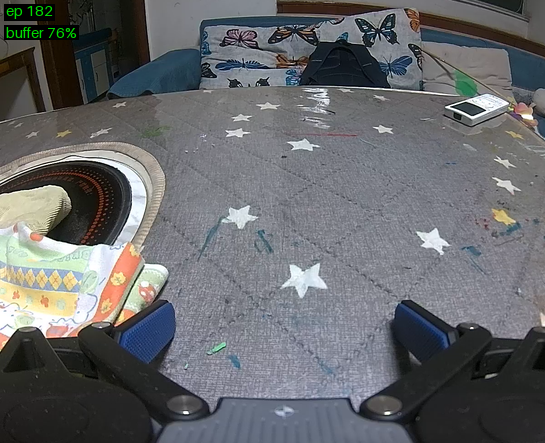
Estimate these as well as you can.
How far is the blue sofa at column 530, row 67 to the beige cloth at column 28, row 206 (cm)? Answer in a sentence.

They're about 234.0 cm apart.

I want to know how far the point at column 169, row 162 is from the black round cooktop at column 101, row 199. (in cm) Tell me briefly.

Around 7.2 cm, point to point.

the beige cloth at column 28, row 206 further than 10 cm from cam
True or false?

True.

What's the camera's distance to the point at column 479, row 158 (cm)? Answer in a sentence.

Its depth is about 29.3 cm.

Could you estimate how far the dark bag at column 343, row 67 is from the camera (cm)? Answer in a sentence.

That's 138.8 cm.

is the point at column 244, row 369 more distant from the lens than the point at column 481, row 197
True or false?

False.

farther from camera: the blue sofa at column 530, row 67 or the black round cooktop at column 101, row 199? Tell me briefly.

Probably the blue sofa.

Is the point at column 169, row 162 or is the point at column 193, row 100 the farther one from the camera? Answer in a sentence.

I'd go with the point at column 193, row 100.

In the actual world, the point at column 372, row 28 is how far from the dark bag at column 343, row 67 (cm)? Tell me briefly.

~35.5 cm

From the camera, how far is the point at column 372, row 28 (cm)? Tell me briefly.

147.0 cm.

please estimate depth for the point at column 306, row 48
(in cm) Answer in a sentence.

I'd say 152.4 cm.

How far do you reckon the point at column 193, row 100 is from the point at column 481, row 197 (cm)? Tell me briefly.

About 37.7 cm apart.

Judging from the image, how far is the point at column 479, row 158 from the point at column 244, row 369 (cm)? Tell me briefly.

~30.0 cm

